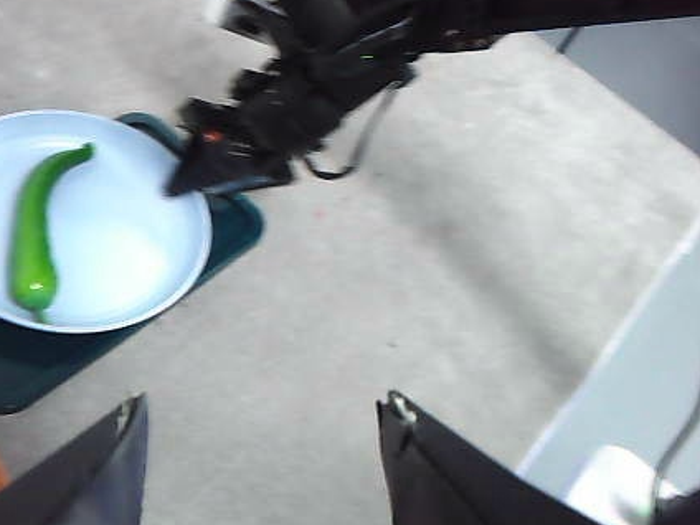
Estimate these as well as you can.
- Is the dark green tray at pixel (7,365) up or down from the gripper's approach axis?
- down
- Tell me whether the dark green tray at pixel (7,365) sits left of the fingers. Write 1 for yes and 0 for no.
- 1
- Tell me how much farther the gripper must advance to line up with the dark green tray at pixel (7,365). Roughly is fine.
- 31 centimeters
